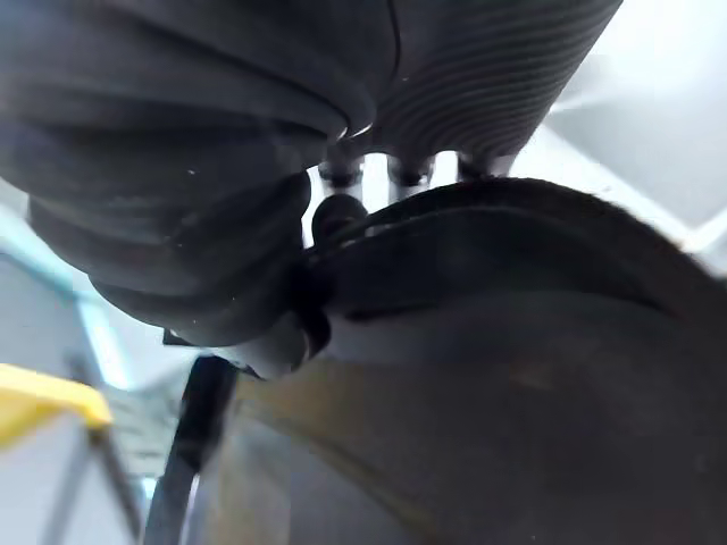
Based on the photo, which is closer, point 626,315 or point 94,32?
point 94,32

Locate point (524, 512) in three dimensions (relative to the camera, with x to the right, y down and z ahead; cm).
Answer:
(3.3, 4.5, 6.8)

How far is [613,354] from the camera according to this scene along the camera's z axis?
0.224 ft

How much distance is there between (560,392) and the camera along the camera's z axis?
2.80 inches

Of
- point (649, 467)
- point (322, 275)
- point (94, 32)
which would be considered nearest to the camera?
point (94, 32)

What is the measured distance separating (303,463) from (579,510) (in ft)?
0.204

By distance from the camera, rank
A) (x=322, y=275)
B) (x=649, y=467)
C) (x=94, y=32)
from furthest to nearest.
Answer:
1. (x=322, y=275)
2. (x=649, y=467)
3. (x=94, y=32)

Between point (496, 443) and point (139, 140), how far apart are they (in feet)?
0.275

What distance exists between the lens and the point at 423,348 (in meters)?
0.084

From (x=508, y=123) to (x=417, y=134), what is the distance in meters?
0.020

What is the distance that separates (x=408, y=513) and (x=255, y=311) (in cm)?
5.6

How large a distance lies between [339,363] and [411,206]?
45 millimetres

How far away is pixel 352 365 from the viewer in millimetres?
90

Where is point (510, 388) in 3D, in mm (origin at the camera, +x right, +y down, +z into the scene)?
(34, 22, 75)

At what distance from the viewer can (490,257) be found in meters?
0.077

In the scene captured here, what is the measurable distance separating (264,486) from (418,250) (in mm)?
79

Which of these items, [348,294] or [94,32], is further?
[348,294]

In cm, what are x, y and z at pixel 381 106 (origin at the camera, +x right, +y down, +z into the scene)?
(0.5, -3.6, 6.8)

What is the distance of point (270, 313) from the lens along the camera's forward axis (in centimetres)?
8.1

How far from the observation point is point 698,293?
0.207 ft

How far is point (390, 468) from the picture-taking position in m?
0.080

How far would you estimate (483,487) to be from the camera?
7.2 centimetres
